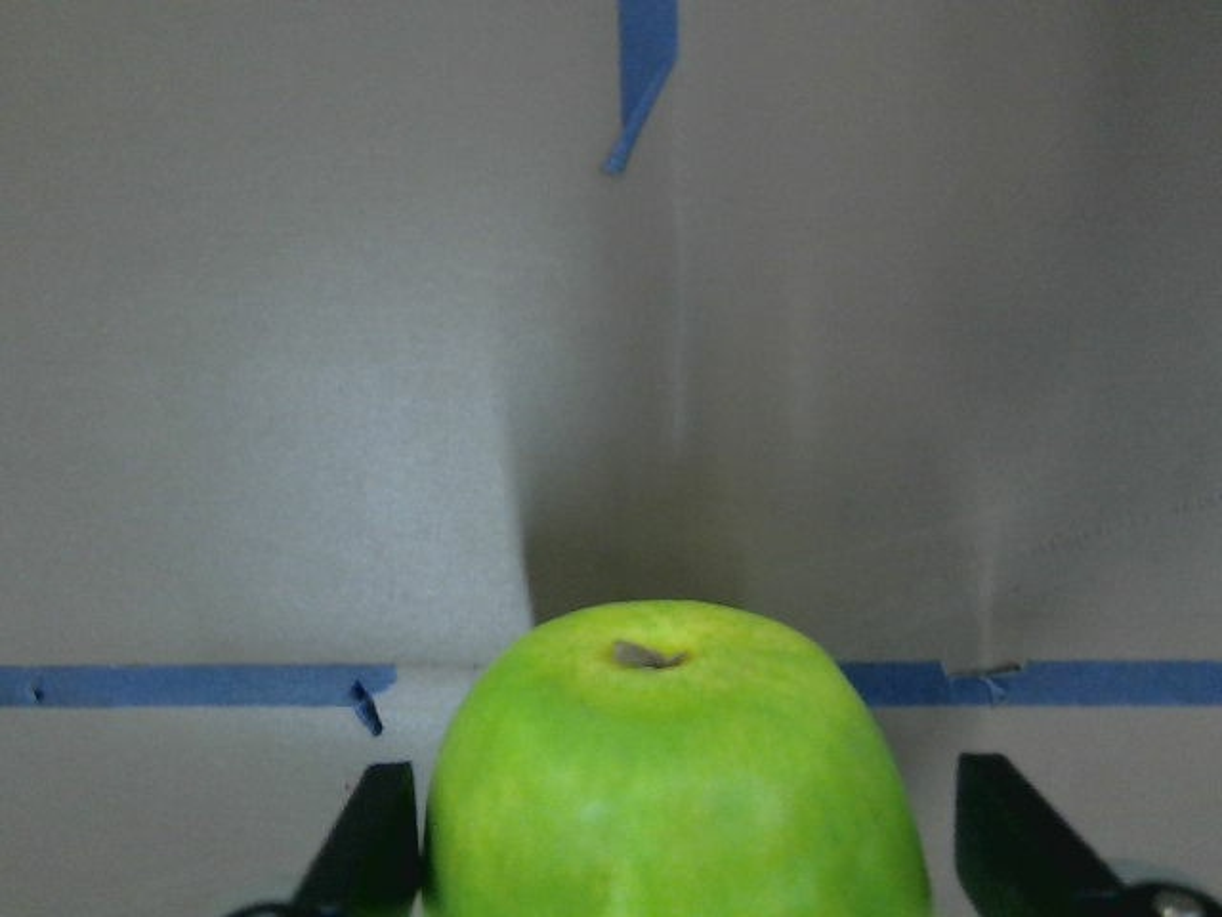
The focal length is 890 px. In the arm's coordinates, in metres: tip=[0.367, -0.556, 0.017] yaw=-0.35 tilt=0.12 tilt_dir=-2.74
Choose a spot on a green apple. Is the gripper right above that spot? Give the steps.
Green apple: pixel (655, 759)
Going straight down, the gripper lands at: (681, 720)
Error right in the picture ≈ -0.002 m
Error up in the picture ≈ 0.024 m, after correcting for the viewing angle (in raw pixels, the point is below the landing spot)
Picture right, in the arm's axes = (cos(yaw), sin(yaw)) = (cos(-0.35), sin(-0.35)) = (0.939, -0.343)
Picture up, in the arm's axes = (-sin(yaw), cos(yaw)) = (0.343, 0.939)
Move = error right · picture right + error up · picture up = -0.002 · (0.939, -0.343) + 0.024 · (0.343, 0.939) = (0.006, 0.023) m
Target = tip + move = (0.367, -0.556) + (0.006, 0.023) = (0.373, -0.533) m
Distance to move = √(0.006² + 0.023²) = 0.024 m
Lined up (within 0.02 m)? 0.024 ≥ 0.02, so no
